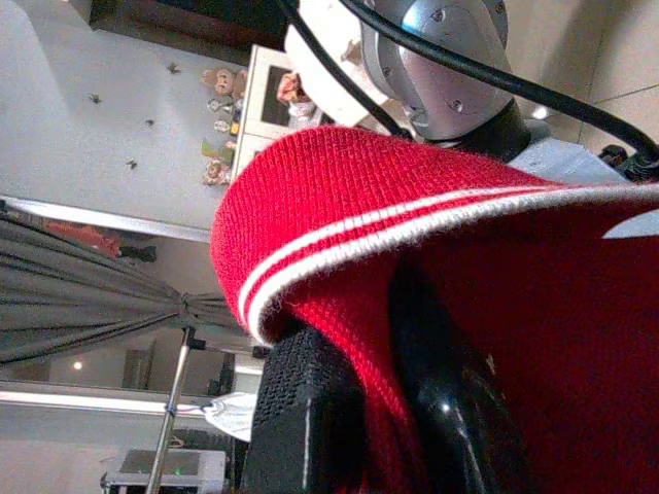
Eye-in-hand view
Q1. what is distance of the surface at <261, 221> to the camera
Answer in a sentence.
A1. That's 7.0 cm.

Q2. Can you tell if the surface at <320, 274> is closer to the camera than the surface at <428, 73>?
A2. Yep.

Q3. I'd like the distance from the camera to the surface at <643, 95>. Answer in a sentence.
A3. The camera is 90.8 cm from the surface at <643, 95>.

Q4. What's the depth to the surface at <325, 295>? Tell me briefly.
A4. Close to 6.1 cm.

